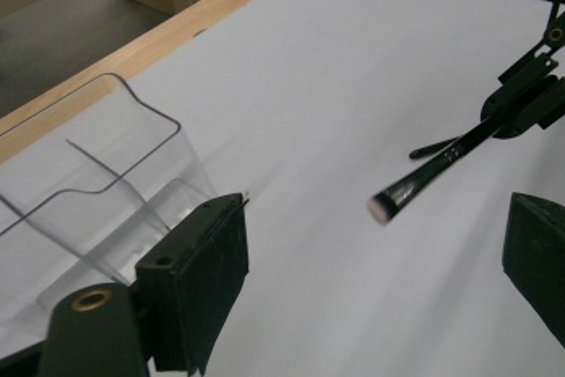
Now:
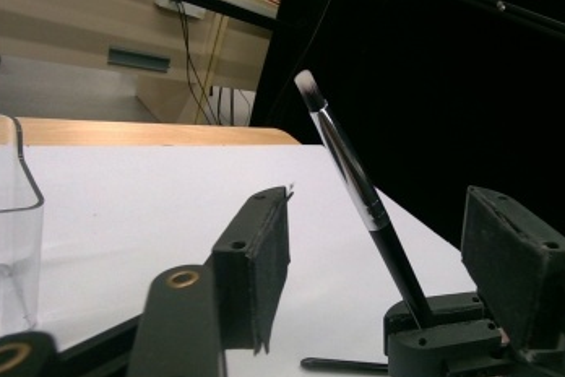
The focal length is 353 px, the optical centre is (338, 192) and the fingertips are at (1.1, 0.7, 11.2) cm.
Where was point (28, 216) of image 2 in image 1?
[175, 140]
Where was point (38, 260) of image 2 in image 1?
[198, 162]
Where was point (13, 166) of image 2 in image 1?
[136, 108]
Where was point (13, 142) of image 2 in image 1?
[123, 88]
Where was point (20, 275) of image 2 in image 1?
[190, 180]
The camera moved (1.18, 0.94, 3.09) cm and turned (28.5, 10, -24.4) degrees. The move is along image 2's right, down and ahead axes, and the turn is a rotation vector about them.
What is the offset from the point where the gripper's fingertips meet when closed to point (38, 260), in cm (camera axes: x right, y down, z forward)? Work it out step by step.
Match in image 1: (198, 162)
Lens distortion: small
With the camera's turn undone = (198, 162) rotated by (-28.5, -10, 24.4) degrees = (103, 265)
Parallax in x = 103 − 38 = 65 px
Pixels from centre = 103 − 338 = -235 px
Depth = (focal length × move right − pixels from centre × move ahead) ÷ parallax = (353 × 1.18 − (-235) × 3.09) ÷ 65 = (416.54 − (-726.15)) ÷ 65 = 1142.69 ÷ 65 = 17.6 cm
Right of the camera ≈ -15.2 cm
Down from the camera ≈ 3.4 cm
From the fingertips = (right, down, depth) − fingertips = (-15.2, 3.4, 17.6) − (1.1, 0.7, 11.2) = (-16.3, 2.7, 6.4) cm
Between the fingers? no
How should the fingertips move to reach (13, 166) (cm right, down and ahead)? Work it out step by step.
Match in image 1: (136, 108)
Lens distortion: small
With the camera's turn undone = (136, 108) rotated by (-28.5, -10, 24.4) degrees = (80, 187)
Parallax in x = 80 − 13 = 67 px
Pixels from centre = 80 − 338 = -258 px
Depth = (focal length × move right − pixels from centre × move ahead) ÷ parallax = (353 × 1.18 − (-258) × 3.09) ÷ 67 = (416.54 − (-797.22)) ÷ 67 = 1213.76 ÷ 67 = 18.1 cm
Right of the camera ≈ -16.9 cm
Down from the camera ≈ -1.3 cm
From the fingertips = (right, down, depth) − fingertips = (-16.9, -1.3, 18.1) − (1.1, 0.7, 11.2) = (-18.0, -2.0, 6.9) cm
Between the fingers? no
